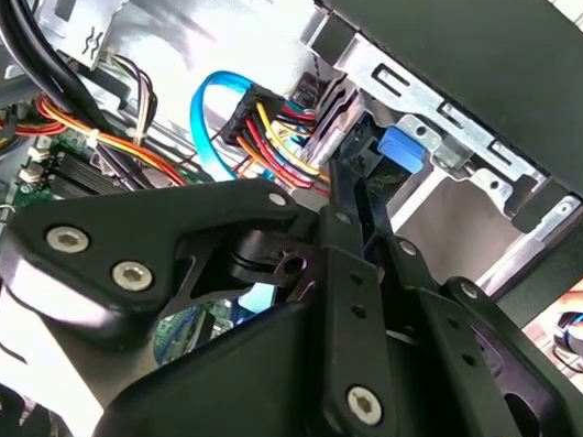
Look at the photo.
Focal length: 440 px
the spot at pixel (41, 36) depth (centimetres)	18.3
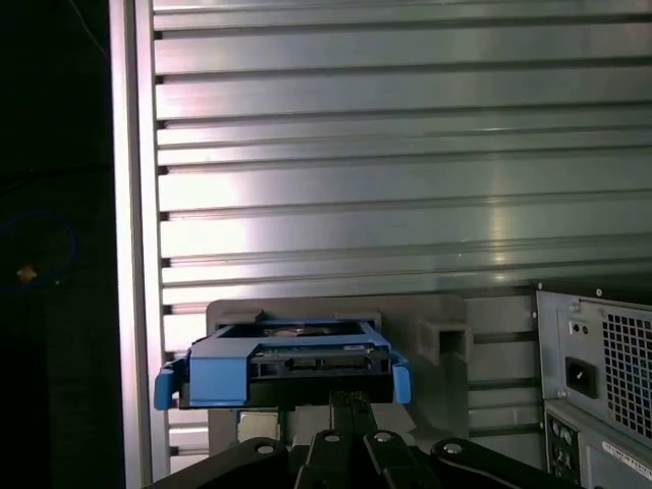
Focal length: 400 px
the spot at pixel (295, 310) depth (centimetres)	33.5
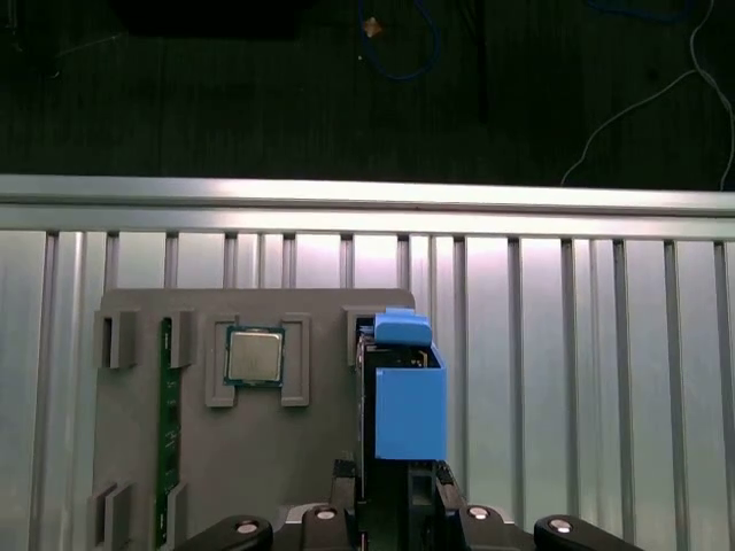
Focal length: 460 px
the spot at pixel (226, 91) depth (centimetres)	112.1
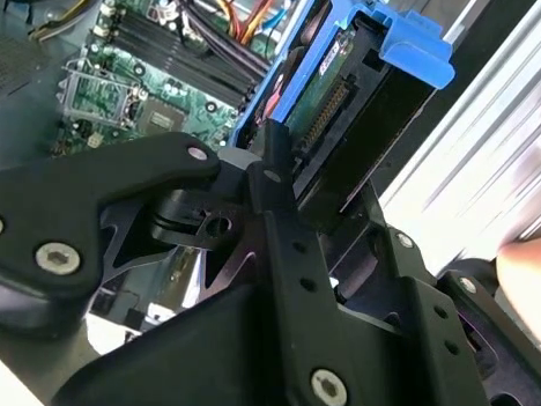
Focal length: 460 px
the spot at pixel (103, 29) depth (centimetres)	39.2
